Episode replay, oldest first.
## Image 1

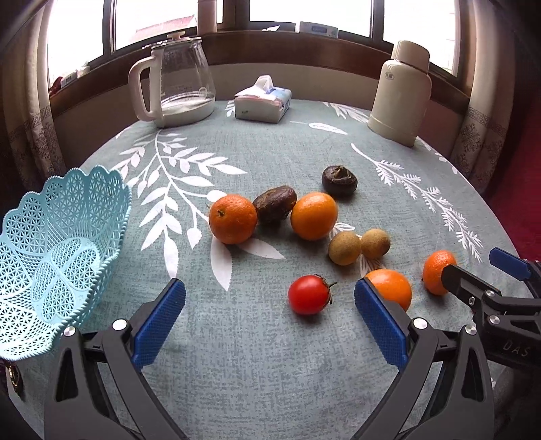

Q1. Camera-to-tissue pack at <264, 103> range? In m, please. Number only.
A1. 0.347

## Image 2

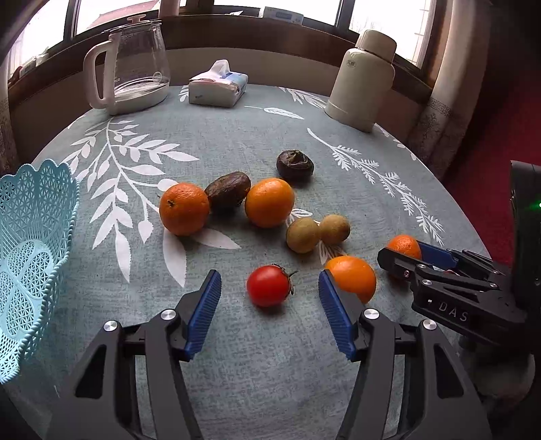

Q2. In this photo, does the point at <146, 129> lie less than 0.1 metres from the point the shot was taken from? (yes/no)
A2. No.

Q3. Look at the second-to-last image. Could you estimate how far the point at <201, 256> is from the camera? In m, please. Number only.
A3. 0.162

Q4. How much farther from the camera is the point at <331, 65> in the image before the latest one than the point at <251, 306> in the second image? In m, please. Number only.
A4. 0.380

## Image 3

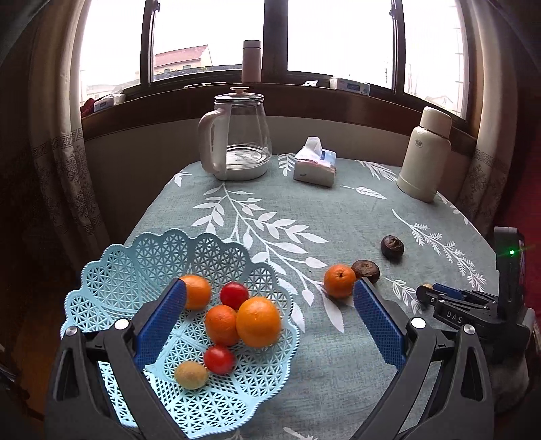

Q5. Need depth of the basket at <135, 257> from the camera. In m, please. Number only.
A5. 0.204

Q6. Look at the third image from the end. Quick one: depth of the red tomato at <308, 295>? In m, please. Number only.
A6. 0.122

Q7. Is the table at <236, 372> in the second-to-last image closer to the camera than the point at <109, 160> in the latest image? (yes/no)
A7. Yes.

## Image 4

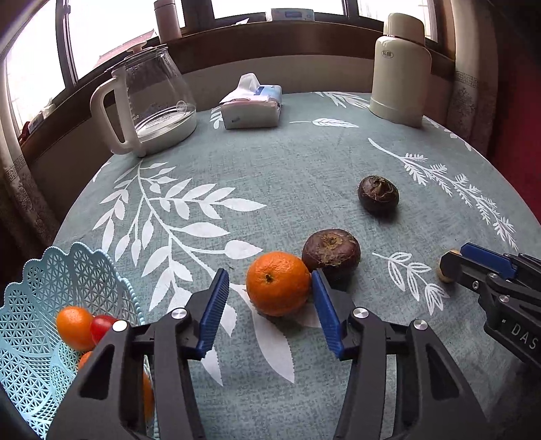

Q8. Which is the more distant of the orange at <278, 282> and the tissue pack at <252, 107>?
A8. tissue pack

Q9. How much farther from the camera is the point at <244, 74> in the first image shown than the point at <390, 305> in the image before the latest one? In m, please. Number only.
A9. 0.448

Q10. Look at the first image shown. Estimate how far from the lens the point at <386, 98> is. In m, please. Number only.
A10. 0.337

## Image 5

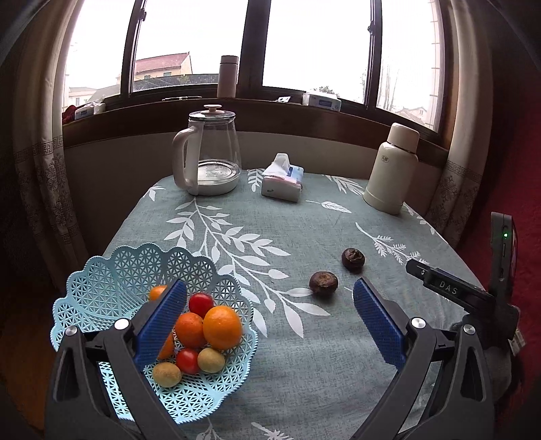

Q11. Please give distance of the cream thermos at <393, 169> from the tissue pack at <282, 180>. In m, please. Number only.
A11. 0.297

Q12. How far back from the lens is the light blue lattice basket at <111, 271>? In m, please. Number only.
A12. 0.201

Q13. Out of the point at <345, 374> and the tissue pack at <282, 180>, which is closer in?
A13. point at <345, 374>

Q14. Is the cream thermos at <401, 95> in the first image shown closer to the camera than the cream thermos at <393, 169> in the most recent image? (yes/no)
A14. Yes.

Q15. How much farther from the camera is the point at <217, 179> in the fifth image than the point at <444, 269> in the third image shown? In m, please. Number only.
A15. 0.225

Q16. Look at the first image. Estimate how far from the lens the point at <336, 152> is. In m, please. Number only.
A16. 0.291

